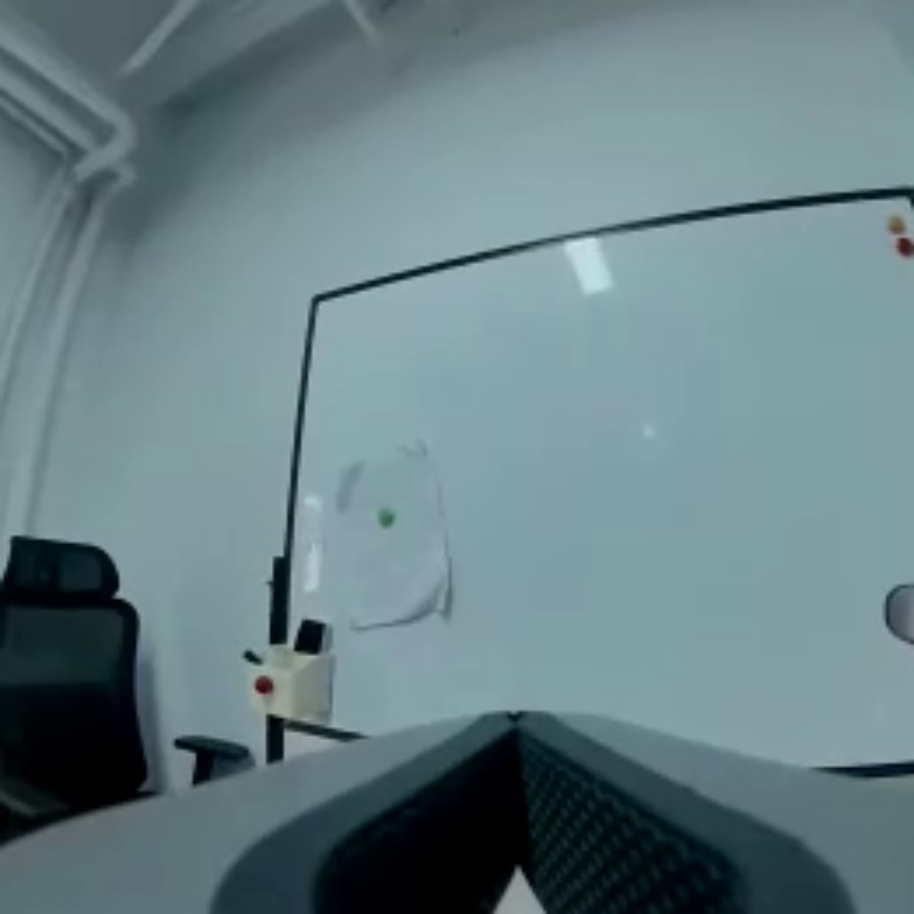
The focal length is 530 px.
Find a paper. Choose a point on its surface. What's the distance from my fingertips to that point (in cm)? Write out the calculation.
Where the fingertips would meet: pixel (559, 707), depth ≈ 11.0 cm
Paper: pixel (393, 558), depth ≈ 89.3 cm
Ahead = object depth − fingertip depth = 89.3 − 11.0 = 78.3 cm
Right of the fingertips ≈ -23.2 cm
Down from the fingertips ≈ 10.9 cm
Distance = √(ahead² + right² + down²) = √(78.3² + (-23.2)² + 10.9²) = 82.4 cm
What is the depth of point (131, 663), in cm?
129.4
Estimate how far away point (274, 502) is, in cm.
141.9
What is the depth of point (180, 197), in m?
2.064
